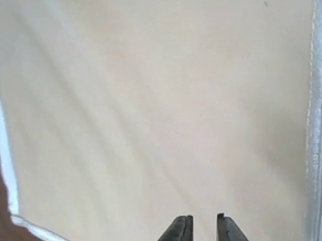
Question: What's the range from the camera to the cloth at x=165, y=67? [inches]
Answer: 7.7 inches.

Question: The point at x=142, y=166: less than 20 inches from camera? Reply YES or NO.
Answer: YES.

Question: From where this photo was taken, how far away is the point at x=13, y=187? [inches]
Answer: 12.8 inches.

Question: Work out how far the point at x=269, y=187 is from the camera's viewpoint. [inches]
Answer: 7.0 inches.

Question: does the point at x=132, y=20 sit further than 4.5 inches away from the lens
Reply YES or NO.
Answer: YES.

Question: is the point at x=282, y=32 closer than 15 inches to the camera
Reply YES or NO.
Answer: YES.

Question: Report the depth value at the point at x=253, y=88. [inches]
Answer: 6.7 inches.

